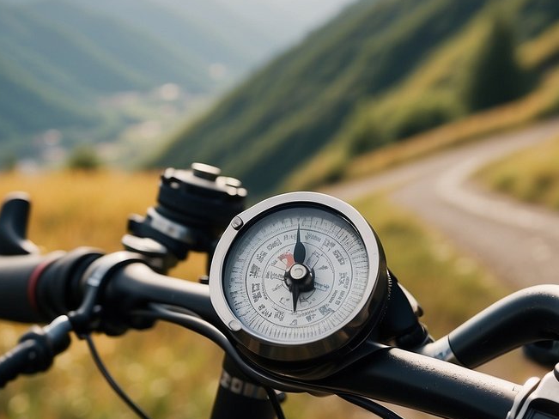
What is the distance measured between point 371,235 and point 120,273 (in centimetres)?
55

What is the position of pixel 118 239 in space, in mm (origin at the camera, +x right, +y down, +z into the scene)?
(-1538, 291, 6861)

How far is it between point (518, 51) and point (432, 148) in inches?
857

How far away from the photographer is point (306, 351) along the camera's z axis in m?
0.92

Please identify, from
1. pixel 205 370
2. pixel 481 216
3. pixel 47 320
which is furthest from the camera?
pixel 481 216

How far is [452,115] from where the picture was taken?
47705 mm

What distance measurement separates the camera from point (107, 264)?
1341 millimetres

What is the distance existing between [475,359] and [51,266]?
884mm

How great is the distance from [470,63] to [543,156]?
3290 centimetres

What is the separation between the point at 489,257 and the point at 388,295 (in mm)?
8629

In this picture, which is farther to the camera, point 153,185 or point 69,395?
point 153,185

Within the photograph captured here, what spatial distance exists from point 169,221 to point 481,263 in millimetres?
7945

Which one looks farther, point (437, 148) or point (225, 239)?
point (437, 148)

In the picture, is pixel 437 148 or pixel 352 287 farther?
pixel 437 148

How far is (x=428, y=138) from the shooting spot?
34.8 m

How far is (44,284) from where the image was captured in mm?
1470

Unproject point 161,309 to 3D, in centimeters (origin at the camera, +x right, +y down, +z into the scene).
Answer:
(-21, 18, 125)

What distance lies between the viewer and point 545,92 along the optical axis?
44.1 metres

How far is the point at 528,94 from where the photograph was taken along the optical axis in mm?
49049

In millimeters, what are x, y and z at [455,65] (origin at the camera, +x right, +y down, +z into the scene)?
(18964, -15402, 76185)

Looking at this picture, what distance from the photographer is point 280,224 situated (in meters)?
1.10

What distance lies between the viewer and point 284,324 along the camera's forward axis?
98cm

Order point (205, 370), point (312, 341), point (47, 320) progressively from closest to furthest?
point (312, 341)
point (47, 320)
point (205, 370)
